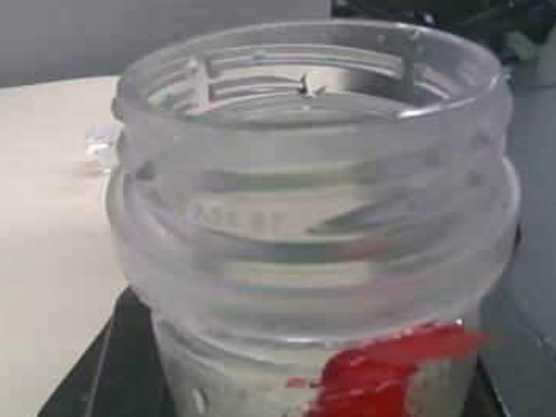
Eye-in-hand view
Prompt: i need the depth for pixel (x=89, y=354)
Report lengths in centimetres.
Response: 6.6

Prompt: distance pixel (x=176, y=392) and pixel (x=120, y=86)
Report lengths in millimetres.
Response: 32

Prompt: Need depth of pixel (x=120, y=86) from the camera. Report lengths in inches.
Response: 2.5

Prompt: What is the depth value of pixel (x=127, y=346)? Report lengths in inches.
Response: 2.6

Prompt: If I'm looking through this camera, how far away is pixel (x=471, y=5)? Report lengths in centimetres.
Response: 28.2

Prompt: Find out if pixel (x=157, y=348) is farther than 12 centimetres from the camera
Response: No.

